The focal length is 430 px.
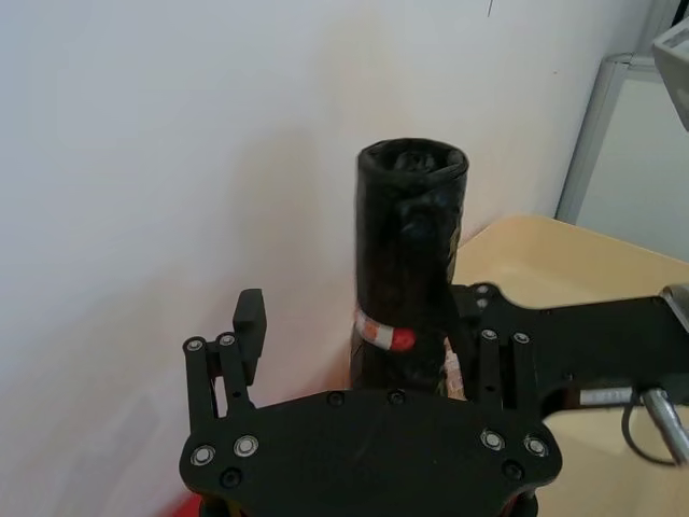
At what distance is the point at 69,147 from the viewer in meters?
0.150

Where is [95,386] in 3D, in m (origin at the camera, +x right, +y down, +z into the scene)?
(-0.111, 0.056, 0.188)

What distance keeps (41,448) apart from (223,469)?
135 millimetres

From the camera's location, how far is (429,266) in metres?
0.160

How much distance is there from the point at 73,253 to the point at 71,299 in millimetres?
19

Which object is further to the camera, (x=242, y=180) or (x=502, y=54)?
(x=502, y=54)

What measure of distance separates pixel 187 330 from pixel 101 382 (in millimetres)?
45

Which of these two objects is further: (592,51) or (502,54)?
(592,51)

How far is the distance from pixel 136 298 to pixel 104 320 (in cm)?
1.5

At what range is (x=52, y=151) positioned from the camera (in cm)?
14.6

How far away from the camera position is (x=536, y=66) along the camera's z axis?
452mm

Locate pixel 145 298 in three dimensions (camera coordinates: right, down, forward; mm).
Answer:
(-91, 18, 194)

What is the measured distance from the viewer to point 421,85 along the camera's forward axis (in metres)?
0.306

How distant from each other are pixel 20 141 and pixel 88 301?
6.6 centimetres

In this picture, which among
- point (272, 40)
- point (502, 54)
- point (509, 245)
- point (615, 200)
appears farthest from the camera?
point (615, 200)

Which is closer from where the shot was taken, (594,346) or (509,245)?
(594,346)

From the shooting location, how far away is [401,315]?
0.170 metres

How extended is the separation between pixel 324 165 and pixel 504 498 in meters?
0.204

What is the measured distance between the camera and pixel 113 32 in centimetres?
14.8

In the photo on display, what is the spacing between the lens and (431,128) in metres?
0.339

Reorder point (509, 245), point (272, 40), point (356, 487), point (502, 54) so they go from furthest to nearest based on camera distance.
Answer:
point (509, 245)
point (502, 54)
point (272, 40)
point (356, 487)

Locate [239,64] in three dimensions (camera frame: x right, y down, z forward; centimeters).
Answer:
(-4.7, -8.8, 18.9)

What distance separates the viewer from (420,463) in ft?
0.308
